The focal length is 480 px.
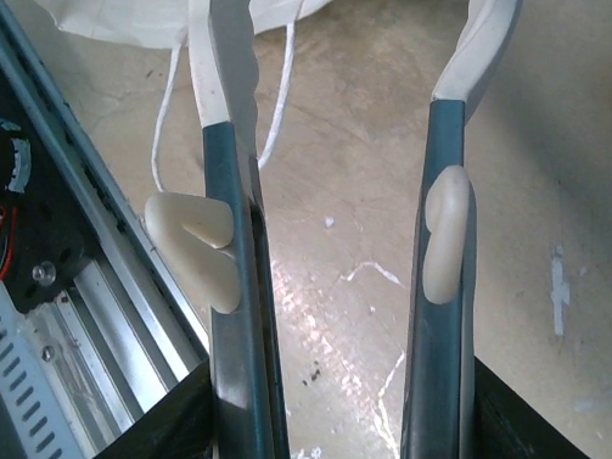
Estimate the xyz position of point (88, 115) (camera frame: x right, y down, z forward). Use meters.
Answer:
(-0.143, -0.075, 0.319)

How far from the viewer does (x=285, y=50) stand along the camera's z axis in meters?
0.263

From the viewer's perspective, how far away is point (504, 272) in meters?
0.206

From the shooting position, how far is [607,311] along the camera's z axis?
18.9 centimetres

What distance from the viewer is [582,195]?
0.197m

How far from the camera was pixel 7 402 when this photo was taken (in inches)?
12.48

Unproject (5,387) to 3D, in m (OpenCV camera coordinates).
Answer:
(-0.194, 0.102, 0.319)

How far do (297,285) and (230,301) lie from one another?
0.165m

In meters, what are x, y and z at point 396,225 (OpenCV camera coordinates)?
(0.043, -0.002, 0.228)

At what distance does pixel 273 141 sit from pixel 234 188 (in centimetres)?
17.6

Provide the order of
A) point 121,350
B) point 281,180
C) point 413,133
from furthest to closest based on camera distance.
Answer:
point 121,350, point 281,180, point 413,133

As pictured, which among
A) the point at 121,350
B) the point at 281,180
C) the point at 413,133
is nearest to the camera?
the point at 413,133

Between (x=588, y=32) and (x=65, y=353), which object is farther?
(x=65, y=353)

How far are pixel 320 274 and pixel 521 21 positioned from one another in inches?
6.07

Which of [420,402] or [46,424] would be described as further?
[46,424]

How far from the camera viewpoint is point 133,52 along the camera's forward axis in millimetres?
309

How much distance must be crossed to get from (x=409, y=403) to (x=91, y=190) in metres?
0.289

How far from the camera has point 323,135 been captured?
249 mm

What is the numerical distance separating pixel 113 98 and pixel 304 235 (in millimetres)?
165

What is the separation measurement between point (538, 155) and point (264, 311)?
170 millimetres

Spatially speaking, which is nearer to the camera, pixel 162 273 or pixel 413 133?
pixel 413 133

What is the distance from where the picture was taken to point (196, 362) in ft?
0.878

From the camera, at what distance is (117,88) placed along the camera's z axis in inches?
12.23
